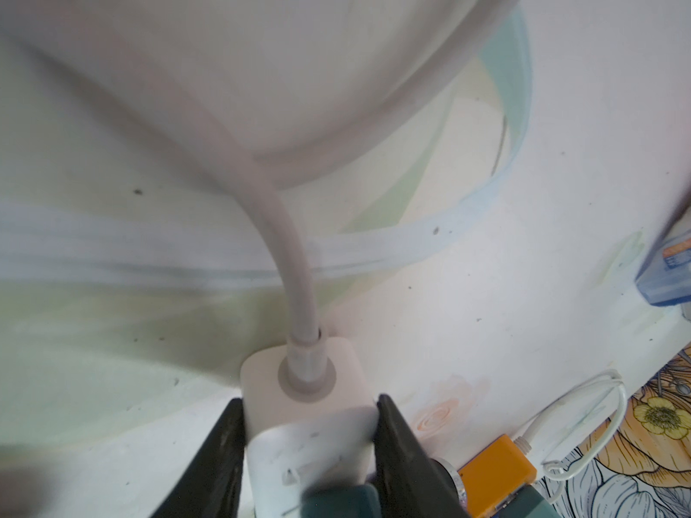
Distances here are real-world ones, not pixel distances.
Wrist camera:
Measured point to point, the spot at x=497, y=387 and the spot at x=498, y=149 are 7.2 in apart.
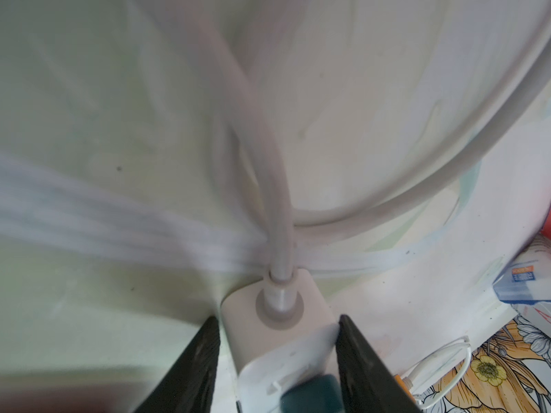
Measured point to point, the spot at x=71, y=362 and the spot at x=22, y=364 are 0.5 in apart.
